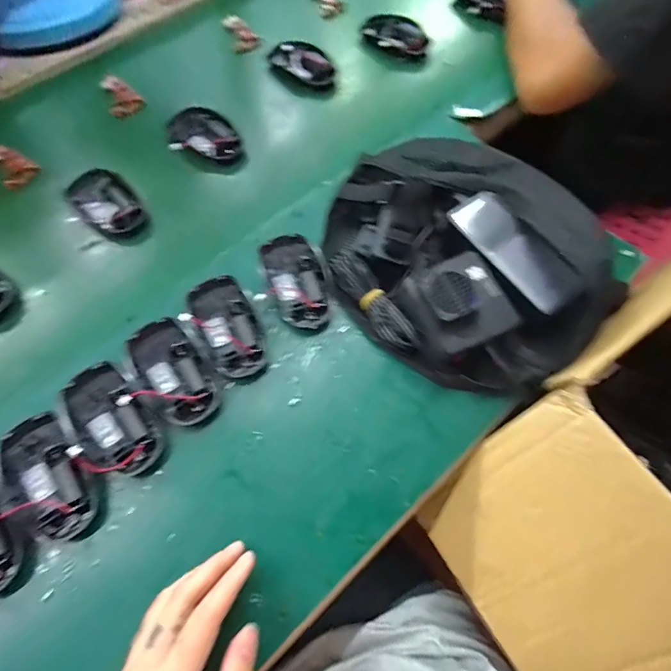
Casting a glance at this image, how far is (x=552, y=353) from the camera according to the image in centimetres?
36.9

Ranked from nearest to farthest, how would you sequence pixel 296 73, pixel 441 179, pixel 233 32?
1. pixel 441 179
2. pixel 296 73
3. pixel 233 32

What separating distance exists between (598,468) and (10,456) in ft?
1.500

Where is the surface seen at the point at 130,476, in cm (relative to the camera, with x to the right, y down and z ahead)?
(-16.4, 11.3, 33.7)

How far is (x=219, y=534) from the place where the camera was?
1.102ft

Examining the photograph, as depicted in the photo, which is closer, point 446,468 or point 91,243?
point 446,468

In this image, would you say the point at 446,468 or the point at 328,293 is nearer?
the point at 446,468

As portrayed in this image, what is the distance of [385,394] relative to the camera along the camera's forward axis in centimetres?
38.0

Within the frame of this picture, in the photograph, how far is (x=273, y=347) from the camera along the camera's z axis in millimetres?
388

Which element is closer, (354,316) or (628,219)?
(354,316)

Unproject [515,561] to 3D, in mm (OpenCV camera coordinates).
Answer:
(145, 183, 340)

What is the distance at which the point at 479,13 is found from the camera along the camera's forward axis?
605mm

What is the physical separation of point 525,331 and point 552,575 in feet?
0.639

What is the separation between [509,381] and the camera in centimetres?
36.2

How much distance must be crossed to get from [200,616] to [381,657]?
0.637ft

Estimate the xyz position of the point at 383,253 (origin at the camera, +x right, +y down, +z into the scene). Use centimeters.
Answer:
(4.4, -7.5, 38.6)

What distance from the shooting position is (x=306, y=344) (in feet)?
1.299

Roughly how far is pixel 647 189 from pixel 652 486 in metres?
0.661

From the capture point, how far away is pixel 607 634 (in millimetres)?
305

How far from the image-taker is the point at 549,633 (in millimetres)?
326

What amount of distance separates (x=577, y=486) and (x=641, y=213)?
2.226 feet

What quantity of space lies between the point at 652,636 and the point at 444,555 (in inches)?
5.85

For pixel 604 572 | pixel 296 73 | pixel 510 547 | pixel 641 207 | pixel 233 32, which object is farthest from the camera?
pixel 641 207
